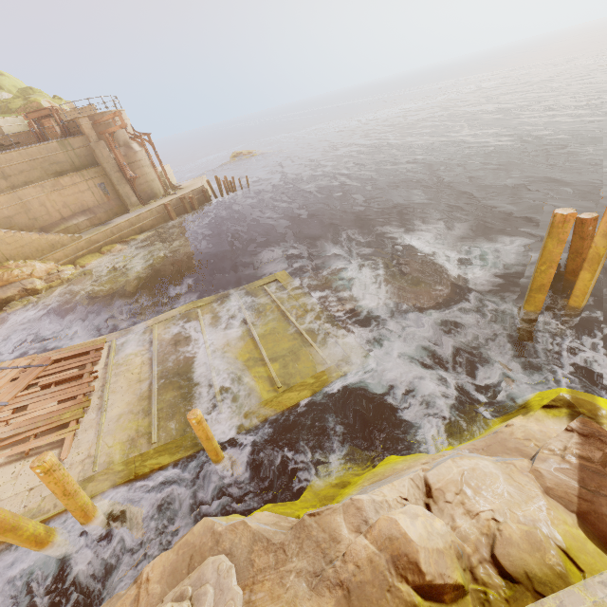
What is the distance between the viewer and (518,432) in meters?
5.17

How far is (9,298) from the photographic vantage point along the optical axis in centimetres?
1702

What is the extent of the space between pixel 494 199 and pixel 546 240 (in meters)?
11.8

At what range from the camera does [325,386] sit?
309 inches

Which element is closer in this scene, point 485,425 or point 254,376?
point 485,425

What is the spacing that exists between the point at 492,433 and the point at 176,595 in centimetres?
541

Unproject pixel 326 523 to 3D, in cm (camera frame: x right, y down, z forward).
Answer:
(31, 292, 404)

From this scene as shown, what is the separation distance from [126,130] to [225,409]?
27.2m

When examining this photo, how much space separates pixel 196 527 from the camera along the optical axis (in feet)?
15.1

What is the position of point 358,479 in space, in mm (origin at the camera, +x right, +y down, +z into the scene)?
(1027, 3313, 5715)

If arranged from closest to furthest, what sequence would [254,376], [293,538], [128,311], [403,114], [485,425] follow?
[293,538] → [485,425] → [254,376] → [128,311] → [403,114]

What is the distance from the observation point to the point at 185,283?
1683 cm

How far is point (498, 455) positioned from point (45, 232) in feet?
90.4

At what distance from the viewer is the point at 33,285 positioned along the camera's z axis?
58.6 ft

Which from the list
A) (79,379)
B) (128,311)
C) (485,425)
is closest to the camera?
(485,425)

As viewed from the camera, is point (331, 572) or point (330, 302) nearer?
point (331, 572)

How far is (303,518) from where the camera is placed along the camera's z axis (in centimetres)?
421

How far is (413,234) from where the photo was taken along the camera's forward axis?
51.5 ft

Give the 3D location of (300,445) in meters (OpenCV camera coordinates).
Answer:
(-0.08, 3.54, 7.58)

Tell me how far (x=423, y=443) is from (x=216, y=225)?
75.7ft

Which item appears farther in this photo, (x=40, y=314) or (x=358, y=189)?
(x=358, y=189)

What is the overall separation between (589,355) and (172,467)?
420 inches

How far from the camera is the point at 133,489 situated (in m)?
6.78
